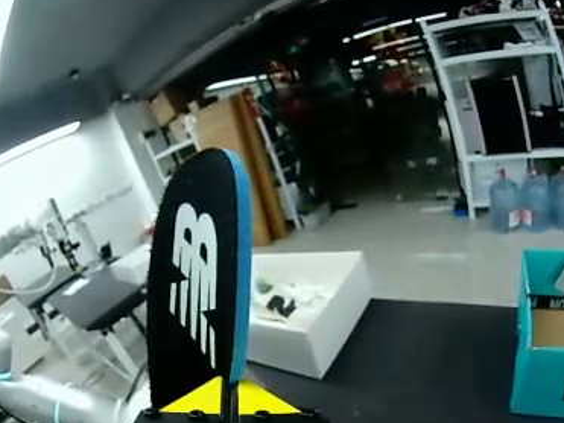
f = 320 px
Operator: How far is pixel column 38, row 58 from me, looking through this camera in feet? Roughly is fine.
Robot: 9 feet
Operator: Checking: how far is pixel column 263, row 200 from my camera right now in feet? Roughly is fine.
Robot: 12 feet
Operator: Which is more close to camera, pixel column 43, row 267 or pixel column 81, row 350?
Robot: pixel column 81, row 350
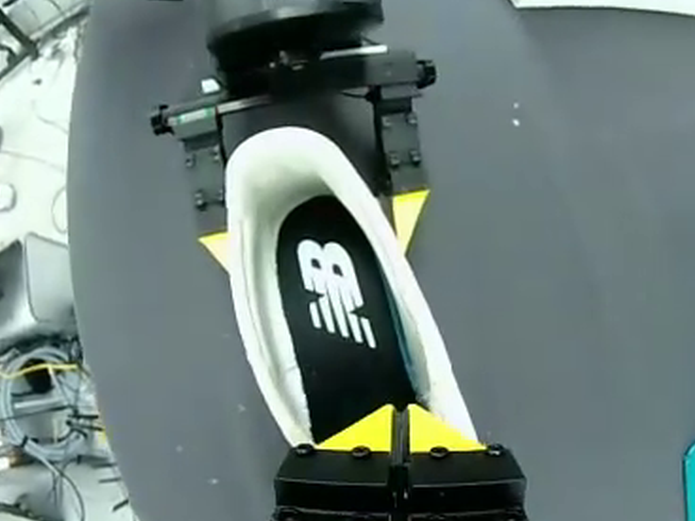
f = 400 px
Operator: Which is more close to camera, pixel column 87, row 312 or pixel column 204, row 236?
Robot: pixel column 204, row 236
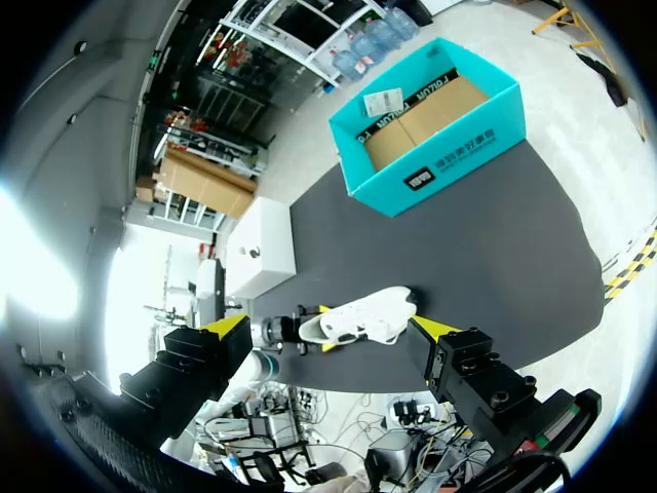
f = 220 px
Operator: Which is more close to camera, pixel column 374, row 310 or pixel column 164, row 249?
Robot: pixel column 374, row 310
